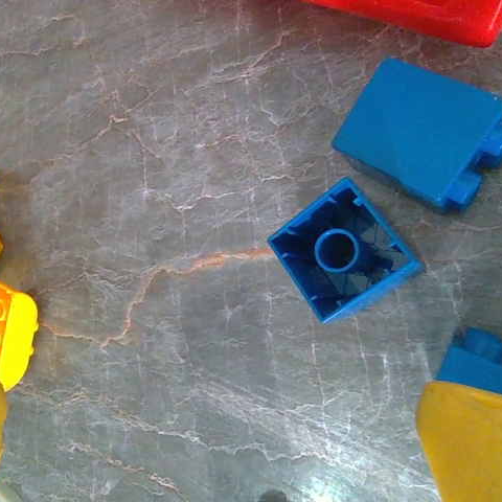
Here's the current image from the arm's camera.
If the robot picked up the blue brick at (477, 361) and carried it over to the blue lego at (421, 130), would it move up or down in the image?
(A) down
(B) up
(B)
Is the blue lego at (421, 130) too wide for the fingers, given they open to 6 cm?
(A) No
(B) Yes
(A)
